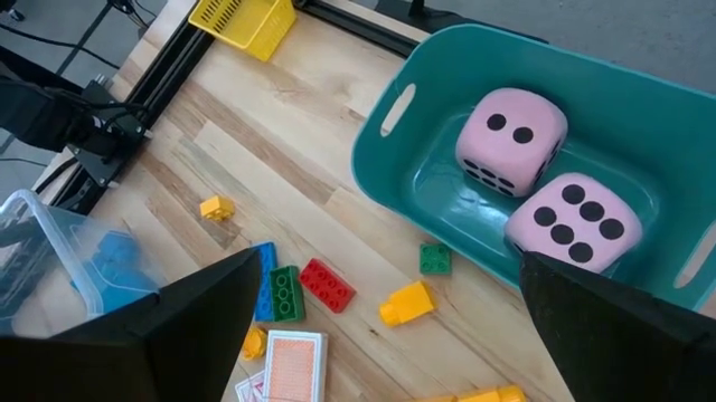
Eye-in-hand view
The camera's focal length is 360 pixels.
For the small yellow block at 257,350, what's the left/right correction for the gripper?
(A) 13.3 centimeters right
(B) 13.3 centimeters left
B
For the teal tub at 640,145, what's the left/right correction for the gripper?
(A) 24.5 centimeters right
(B) 24.5 centimeters left
A
For the yellow-orange block at 411,302, what's the left/right correction for the gripper?
(A) 4.4 centimeters left
(B) 4.4 centimeters right
B
From where this photo was taken, how far away is the small yellow block at 257,350?
(A) 43.8 centimeters
(B) 20.3 centimeters
(C) 9.4 centimeters
A
How much approach distance remains between the fingertips and the teal tub?
(A) 14.9 centimeters
(B) 22.8 centimeters
B
